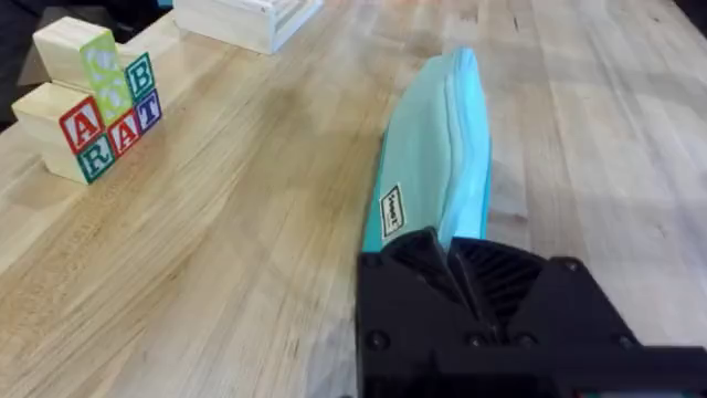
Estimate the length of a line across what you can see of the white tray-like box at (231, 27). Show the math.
Actual span ≈ 13.0 cm
Opposite edges: (180, 27), (299, 27)
Span in pixels = 299 − 180 = 119 px
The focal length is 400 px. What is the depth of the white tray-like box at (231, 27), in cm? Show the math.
Depth = focal length × actual span / span in pixels = 400 × 13.0 / 119 = 43.7 cm
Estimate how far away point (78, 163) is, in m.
0.264
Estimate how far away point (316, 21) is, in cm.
50.1
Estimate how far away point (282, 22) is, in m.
0.431
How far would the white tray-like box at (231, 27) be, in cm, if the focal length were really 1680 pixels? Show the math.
Depth = focal length × actual span / span in pixels = 1680 × 13.0 / 119 = 183.5 cm
